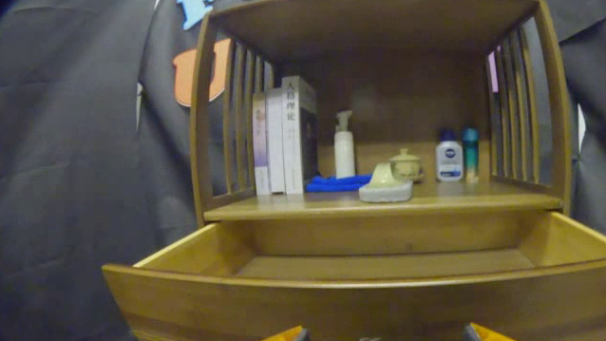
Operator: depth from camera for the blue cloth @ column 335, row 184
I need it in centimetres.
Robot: 59.9
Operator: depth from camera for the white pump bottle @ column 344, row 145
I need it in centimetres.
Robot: 69.1
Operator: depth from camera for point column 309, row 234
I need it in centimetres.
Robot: 49.0
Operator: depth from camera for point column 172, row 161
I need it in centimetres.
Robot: 117.9
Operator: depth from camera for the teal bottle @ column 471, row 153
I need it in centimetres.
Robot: 63.0
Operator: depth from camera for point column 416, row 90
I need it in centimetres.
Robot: 68.3
